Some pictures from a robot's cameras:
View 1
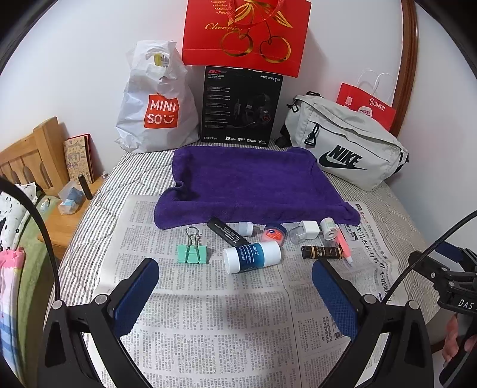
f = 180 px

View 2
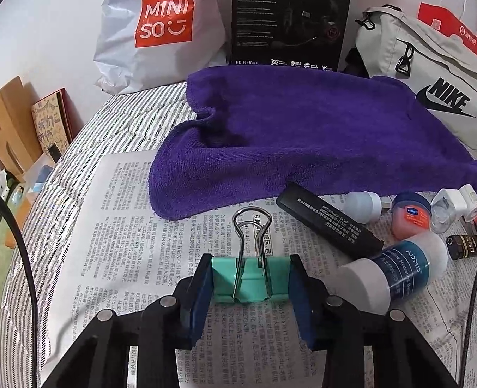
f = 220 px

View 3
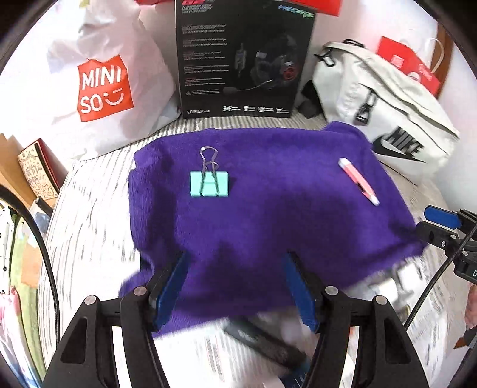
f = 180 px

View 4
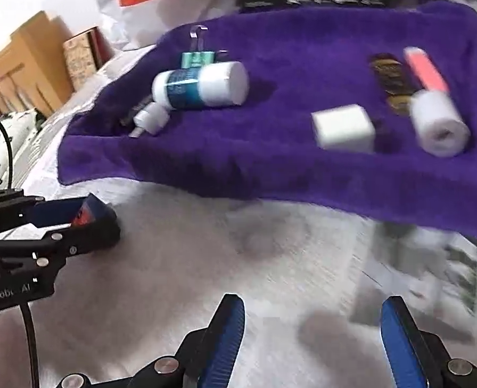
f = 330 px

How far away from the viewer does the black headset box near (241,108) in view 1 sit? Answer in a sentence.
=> I'd estimate 46.0 centimetres.
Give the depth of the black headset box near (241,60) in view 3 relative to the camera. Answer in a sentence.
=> The camera is 21.8 centimetres from the black headset box near (241,60) in view 3.
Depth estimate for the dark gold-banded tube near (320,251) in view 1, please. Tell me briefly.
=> About 27.6 centimetres from the camera.
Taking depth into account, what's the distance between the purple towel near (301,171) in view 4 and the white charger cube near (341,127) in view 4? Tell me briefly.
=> Roughly 3.7 centimetres.
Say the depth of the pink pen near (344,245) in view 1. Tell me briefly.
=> Close to 28.8 centimetres.
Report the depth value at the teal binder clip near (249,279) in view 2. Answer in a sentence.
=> The teal binder clip near (249,279) in view 2 sits about 10.6 centimetres away.
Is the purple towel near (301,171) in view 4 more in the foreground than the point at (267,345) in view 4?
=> no
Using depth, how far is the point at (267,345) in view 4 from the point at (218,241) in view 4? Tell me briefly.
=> Roughly 6.9 centimetres in a straight line.
